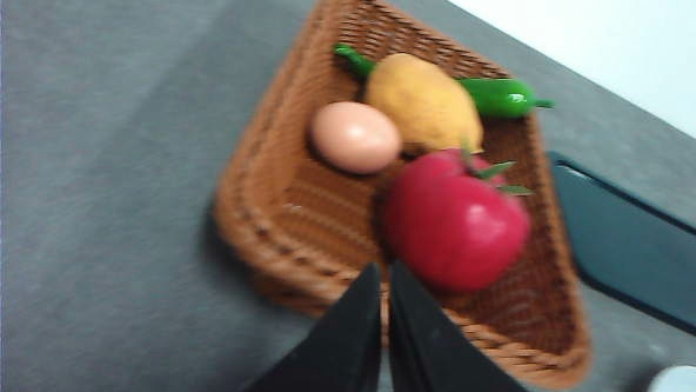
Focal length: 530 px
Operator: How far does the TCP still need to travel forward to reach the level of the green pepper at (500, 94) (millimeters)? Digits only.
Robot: 302
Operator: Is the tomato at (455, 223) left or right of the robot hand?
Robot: right
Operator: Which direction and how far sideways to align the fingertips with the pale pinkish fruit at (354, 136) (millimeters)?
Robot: 20 left
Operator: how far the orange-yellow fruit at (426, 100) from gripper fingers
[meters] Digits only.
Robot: 0.245
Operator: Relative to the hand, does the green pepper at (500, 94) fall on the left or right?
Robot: right
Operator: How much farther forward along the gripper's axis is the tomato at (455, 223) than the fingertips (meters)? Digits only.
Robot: 0.132
